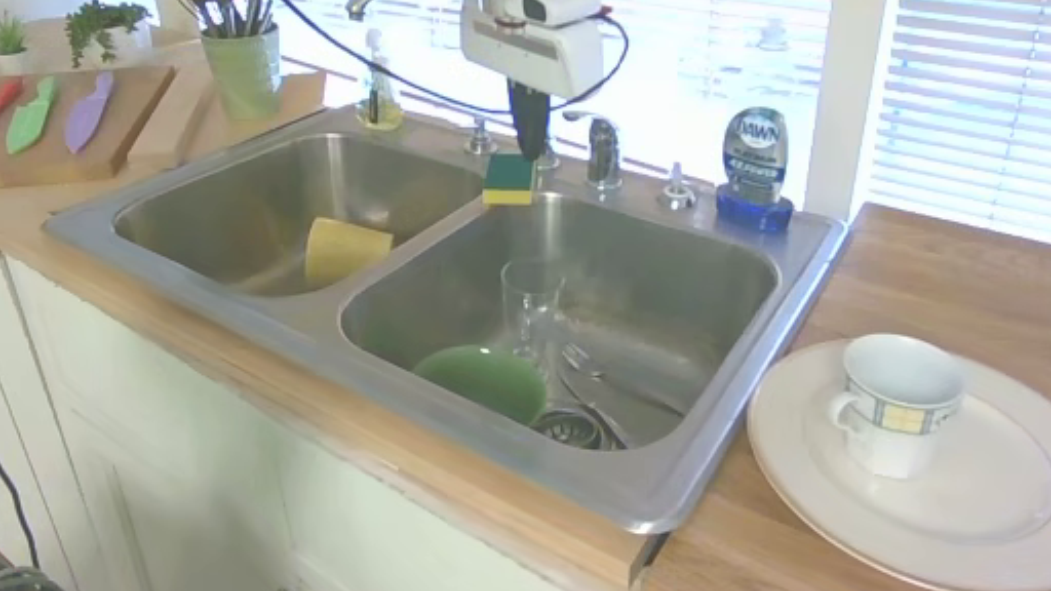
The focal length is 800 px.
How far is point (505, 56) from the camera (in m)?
0.84
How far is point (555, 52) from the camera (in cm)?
77.7
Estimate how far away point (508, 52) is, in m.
0.84
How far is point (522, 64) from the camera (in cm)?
82.4
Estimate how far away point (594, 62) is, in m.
0.77
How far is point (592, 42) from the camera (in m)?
0.76
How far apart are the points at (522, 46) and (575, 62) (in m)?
0.08
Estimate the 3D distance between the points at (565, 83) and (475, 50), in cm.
15.6
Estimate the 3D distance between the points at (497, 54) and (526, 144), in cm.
10.4
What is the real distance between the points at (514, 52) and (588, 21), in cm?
9.6
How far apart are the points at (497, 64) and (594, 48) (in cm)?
13.5
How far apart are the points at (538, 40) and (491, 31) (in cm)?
8.2
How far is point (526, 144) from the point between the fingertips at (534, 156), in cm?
2.3
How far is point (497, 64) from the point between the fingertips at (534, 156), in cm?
11.3
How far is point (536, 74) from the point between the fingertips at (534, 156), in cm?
12.1
